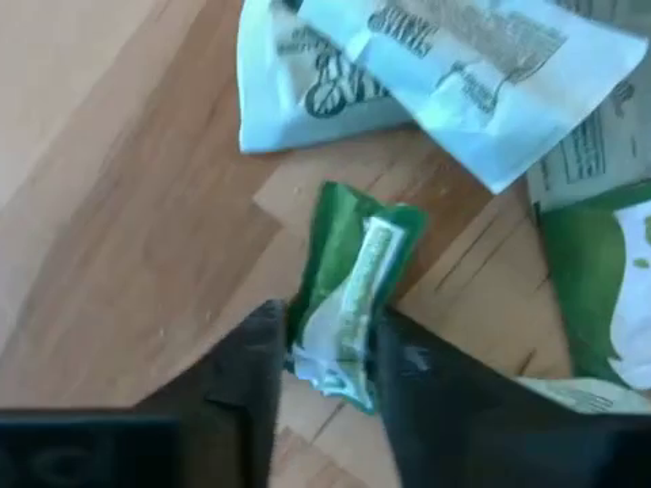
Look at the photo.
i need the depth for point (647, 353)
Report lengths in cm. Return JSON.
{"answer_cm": 11.2}
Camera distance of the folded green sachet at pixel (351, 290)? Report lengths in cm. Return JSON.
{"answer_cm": 9.9}
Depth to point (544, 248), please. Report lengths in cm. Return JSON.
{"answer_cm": 11.2}
